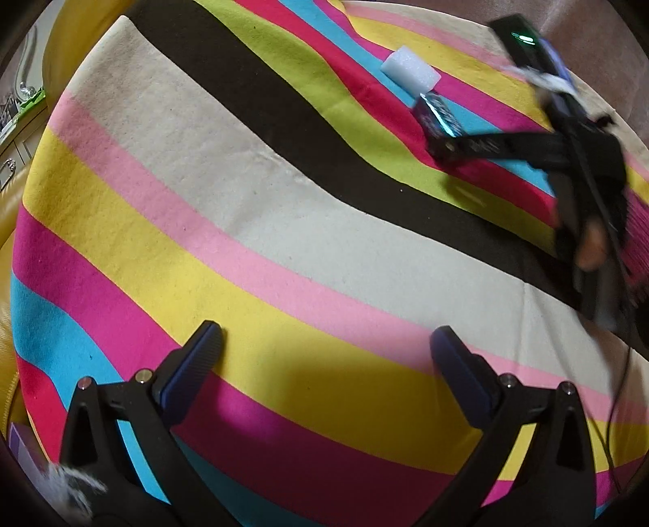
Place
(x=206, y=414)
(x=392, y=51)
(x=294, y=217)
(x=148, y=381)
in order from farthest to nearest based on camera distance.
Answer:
(x=392, y=51)
(x=294, y=217)
(x=206, y=414)
(x=148, y=381)

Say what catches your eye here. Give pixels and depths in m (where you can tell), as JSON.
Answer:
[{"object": "white foam block", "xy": [411, 73], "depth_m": 0.199}, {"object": "cable", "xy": [621, 385]}, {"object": "blue box", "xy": [438, 116], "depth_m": 0.179}, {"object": "yellow cushion", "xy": [12, 211]}]

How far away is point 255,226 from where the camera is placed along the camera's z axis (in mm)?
140

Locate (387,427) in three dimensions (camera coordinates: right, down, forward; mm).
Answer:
(27, 75, 89)

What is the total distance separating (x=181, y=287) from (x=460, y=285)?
15.4cm

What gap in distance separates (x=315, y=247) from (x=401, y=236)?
52mm

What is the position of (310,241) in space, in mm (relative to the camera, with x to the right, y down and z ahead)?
(-9, -9, 141)

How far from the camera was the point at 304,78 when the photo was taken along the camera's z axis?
146mm

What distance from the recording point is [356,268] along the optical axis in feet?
0.433

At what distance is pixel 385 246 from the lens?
0.461 feet

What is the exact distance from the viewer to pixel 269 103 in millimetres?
139

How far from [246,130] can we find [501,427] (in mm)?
186

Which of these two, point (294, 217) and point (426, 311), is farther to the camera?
point (294, 217)

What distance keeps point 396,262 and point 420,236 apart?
27 mm

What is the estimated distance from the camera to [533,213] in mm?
167

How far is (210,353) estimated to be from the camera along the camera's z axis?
9.3cm

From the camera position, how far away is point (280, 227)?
143mm

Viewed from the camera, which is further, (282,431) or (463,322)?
(463,322)
